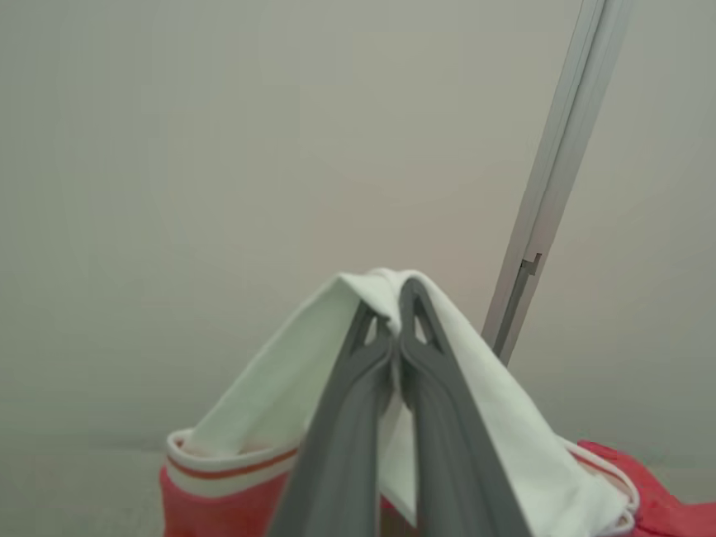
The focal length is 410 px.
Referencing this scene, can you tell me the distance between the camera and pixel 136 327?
1.974ft

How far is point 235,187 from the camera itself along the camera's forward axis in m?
0.53

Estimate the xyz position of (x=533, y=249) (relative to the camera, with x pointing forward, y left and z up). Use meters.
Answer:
(0.573, -0.258, 0.029)

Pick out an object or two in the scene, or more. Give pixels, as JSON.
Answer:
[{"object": "white cloth", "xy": [504, 410]}]

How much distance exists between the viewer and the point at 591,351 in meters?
0.64

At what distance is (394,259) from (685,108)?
456 millimetres

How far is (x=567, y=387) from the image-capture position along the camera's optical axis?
0.66m

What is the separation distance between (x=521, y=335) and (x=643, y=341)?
22.1cm

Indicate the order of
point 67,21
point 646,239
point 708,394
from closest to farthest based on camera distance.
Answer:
point 67,21 < point 646,239 < point 708,394

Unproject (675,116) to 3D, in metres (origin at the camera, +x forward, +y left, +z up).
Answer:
(0.507, -0.439, 0.211)

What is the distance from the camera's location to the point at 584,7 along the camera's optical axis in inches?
17.95

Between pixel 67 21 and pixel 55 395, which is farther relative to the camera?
pixel 55 395

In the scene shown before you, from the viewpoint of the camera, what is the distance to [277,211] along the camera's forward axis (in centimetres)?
54.5

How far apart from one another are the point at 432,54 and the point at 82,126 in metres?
0.43

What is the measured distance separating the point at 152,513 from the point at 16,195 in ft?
1.50

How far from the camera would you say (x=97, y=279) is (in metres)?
0.58

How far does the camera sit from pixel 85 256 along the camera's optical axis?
0.57 meters

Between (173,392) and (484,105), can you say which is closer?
(484,105)
